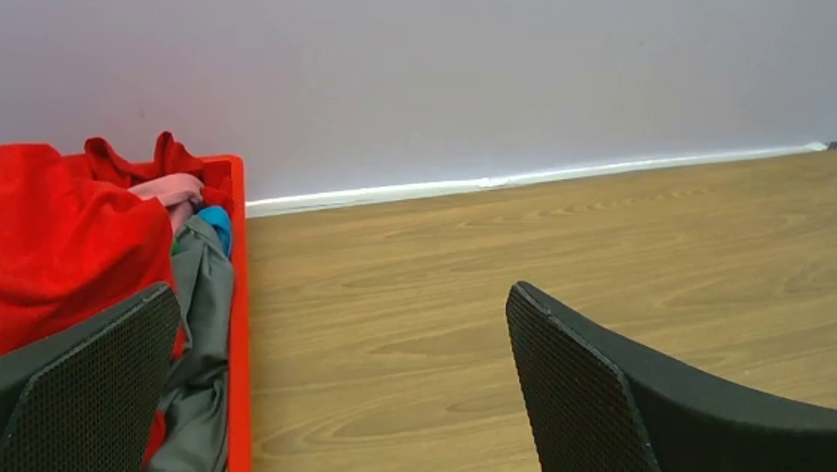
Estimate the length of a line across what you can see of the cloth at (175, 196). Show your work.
Real span ≈ 4.3 cm
Edge pixels: (156, 177), (191, 212)
Span in pixels = √((191 − 156)² + (212 − 177)²) = 49 px
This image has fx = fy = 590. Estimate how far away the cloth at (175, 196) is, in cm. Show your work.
Depth = focal length × real span / span in pixels = 590 × 4.3 / 49 = 51.8 cm
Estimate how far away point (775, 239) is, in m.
0.661
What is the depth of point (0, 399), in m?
0.079
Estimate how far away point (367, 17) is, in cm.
62.1
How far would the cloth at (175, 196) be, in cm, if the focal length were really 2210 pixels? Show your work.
Depth = focal length × real span / span in pixels = 2210 × 4.3 / 49 = 193.9 cm
